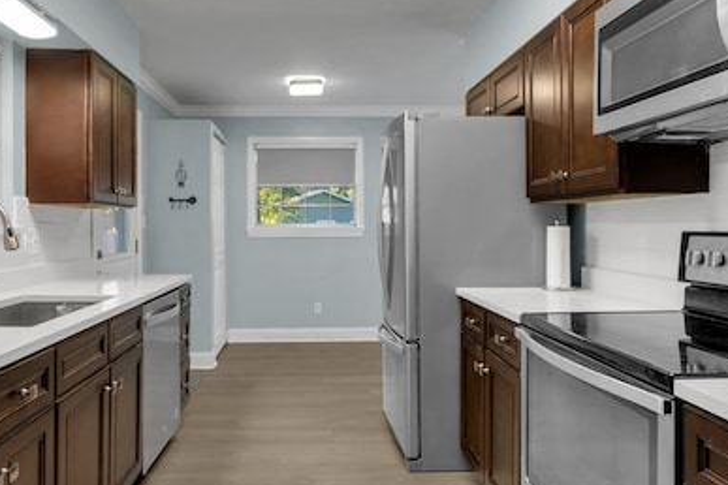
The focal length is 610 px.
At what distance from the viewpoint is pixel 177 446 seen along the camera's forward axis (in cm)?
327

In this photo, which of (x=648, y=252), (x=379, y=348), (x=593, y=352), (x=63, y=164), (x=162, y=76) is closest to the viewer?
(x=593, y=352)

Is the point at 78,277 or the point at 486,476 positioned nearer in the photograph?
the point at 486,476

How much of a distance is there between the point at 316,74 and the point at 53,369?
12.7ft

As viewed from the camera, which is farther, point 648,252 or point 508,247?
point 508,247

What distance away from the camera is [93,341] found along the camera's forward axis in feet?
6.76

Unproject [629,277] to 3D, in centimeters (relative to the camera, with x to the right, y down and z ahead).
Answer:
(105, 14, 251)

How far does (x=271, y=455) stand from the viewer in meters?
3.18

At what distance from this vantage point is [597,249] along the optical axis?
2.81 meters

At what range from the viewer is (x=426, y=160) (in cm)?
294

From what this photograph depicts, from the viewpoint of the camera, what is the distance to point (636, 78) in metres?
1.80

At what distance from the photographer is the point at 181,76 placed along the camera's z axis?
5048mm

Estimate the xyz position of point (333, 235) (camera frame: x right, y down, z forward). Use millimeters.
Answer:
(-335, -70, 6512)

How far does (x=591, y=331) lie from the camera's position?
170 centimetres

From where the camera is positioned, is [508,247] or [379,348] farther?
[379,348]

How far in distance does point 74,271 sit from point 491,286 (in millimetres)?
2282

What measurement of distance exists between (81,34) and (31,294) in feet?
4.11

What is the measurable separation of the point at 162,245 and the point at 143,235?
21 cm

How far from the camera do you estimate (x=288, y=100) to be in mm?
6117

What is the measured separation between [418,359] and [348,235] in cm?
364

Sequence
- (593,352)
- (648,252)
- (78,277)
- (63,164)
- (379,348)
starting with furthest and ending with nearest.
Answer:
(379,348), (78,277), (63,164), (648,252), (593,352)

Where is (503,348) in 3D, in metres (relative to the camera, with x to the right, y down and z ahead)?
(0.53, 0.41, 2.39)

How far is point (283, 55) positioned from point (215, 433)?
2727 mm
